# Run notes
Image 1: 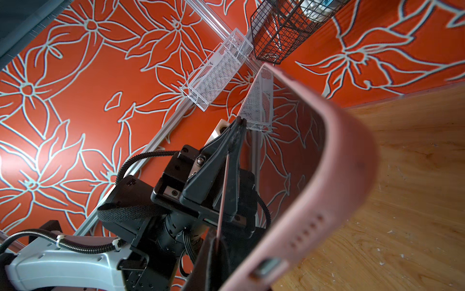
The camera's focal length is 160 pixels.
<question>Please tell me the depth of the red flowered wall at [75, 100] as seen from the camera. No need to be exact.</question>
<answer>577 mm</answer>
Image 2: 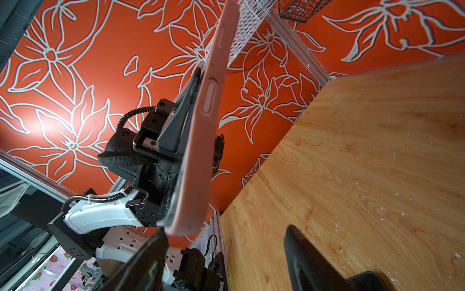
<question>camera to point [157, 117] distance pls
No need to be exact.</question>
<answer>199 mm</answer>
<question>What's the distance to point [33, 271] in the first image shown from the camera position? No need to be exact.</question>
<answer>223 mm</answer>
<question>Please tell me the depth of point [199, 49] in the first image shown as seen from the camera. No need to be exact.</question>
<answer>674 mm</answer>
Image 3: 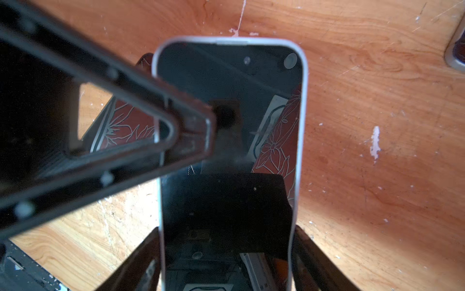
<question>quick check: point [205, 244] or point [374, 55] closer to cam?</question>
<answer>Point [205, 244]</answer>
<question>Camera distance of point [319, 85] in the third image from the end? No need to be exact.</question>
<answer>574 mm</answer>
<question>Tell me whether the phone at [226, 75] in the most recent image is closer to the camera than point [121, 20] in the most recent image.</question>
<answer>Yes</answer>
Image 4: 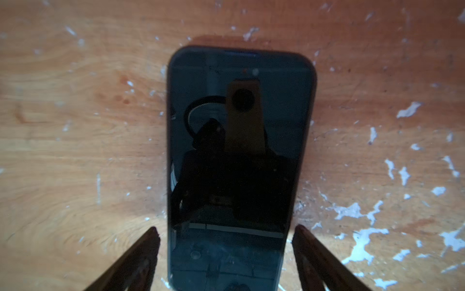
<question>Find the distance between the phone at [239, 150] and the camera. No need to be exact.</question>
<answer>94 mm</answer>
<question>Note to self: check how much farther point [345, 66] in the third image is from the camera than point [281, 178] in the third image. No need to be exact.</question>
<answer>77 mm</answer>
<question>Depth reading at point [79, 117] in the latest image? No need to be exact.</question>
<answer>103 mm</answer>
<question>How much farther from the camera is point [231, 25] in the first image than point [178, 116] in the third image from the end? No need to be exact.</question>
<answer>488 mm</answer>
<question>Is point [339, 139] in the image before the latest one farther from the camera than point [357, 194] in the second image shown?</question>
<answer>No</answer>
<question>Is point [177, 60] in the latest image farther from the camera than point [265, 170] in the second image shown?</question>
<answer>No</answer>
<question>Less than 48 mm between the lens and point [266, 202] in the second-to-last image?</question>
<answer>No</answer>
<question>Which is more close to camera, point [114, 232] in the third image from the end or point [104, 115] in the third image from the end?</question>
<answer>Point [114, 232] in the third image from the end</answer>
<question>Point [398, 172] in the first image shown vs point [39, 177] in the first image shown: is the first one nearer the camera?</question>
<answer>Yes</answer>
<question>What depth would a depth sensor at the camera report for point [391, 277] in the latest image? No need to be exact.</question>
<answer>109 mm</answer>
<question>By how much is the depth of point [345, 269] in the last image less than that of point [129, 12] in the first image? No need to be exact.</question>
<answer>553 mm</answer>
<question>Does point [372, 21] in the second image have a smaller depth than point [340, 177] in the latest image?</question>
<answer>No</answer>
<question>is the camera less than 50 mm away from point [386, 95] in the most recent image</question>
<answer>No</answer>
